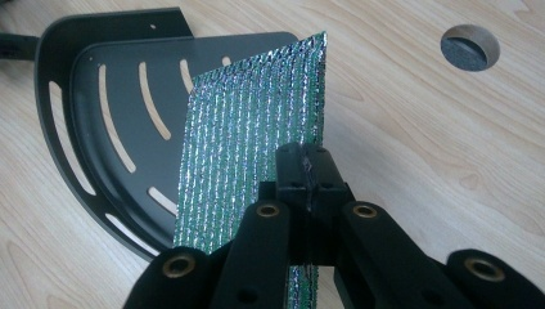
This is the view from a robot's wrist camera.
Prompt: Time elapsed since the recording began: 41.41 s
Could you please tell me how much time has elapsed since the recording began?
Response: 41.41 s

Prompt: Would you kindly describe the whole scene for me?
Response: A black gripper is holding a shiny green and silver ridged pad above a light wood-grain surface. Behind the pad lies a dark, slotted, tray-like piece with a curved edge. A round hole can be seen in the surface towards the upper right.

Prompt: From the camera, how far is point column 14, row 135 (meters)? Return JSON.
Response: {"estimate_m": 0.256}

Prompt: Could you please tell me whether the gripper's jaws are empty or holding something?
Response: The jaws are closed around something and holding it.

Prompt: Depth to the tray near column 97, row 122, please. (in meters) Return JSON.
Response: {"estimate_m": 0.253}

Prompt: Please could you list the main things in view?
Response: Black gripper, shiny green pad, dark slotted tray-like piece, wood-grain surface with a round hole

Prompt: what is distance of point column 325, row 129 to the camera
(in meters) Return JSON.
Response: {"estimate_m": 0.237}

